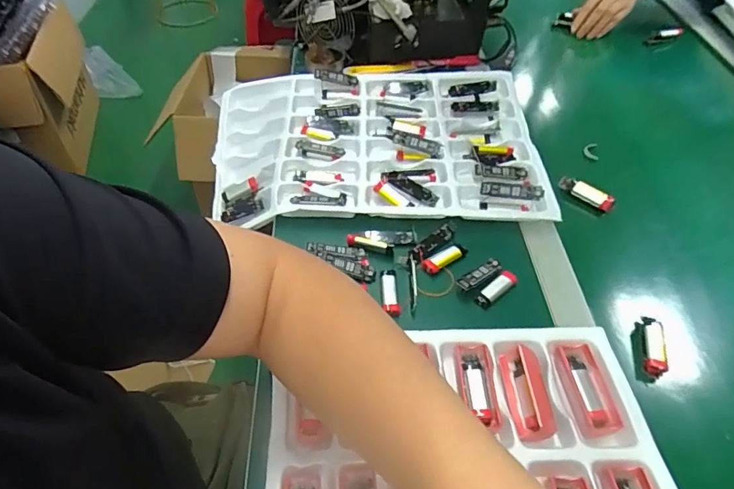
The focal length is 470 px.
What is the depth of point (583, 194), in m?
0.581
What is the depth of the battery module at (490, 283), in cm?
49.7
